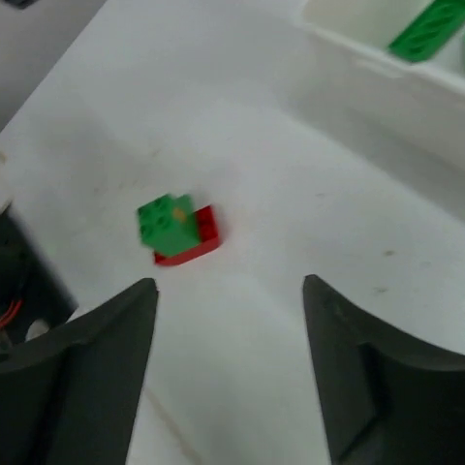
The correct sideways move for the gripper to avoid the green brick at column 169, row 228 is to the right.
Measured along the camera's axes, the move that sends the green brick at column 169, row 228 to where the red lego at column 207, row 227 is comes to 2.5 cm right, 0.1 cm up and 3.6 cm forward.
